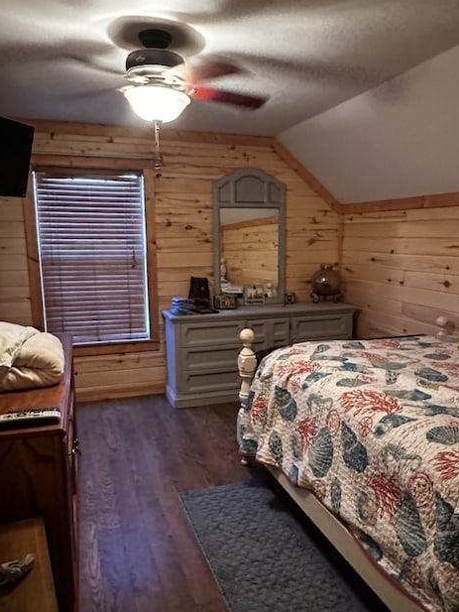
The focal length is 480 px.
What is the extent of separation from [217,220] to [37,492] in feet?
10.6

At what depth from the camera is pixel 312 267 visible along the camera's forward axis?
4768 millimetres

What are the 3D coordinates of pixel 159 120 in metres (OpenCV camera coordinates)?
(-0.36, -0.94, 2.49)

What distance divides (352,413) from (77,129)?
3243mm

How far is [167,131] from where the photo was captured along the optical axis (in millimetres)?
4189

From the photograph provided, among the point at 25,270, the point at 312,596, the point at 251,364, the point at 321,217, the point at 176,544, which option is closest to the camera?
the point at 312,596

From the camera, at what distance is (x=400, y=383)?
218cm

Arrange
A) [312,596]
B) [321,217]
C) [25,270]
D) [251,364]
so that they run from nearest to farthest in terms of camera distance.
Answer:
[312,596] < [251,364] < [25,270] < [321,217]

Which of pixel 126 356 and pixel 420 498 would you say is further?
pixel 126 356

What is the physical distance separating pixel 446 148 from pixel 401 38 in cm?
106

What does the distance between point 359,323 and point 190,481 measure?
2418 mm

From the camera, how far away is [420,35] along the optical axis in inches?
83.9

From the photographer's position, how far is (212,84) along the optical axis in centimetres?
296

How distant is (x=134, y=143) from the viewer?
162 inches

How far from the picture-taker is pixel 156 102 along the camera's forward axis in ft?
7.64

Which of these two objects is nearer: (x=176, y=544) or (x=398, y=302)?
(x=176, y=544)

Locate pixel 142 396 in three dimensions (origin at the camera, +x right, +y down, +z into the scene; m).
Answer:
(-0.78, 0.81, 4.32)

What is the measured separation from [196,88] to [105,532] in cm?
231

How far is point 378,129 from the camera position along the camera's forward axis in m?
3.31

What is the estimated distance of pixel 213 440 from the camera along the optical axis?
337 cm

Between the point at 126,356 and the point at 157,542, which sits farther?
the point at 126,356

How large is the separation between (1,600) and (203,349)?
288cm

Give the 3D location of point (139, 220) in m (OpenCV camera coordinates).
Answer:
(-0.78, -0.73, 4.23)
